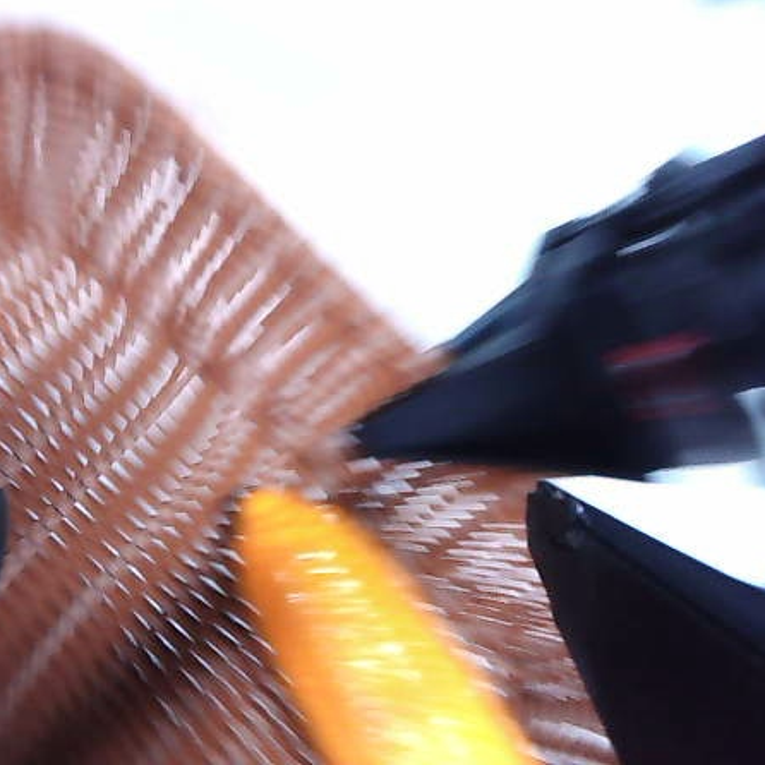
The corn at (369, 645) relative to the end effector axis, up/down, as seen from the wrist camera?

Viewed through the wrist-mounted camera, the corn at (369, 645) is displaced vertically from the gripper's boresight by 0.085 m down.

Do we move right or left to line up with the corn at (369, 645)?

Relative to my fingers, the corn at (369, 645) is on my right.

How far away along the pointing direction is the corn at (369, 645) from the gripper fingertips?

The fingertips would draw level with the corn at (369, 645) after a forward move of 0.065 m.

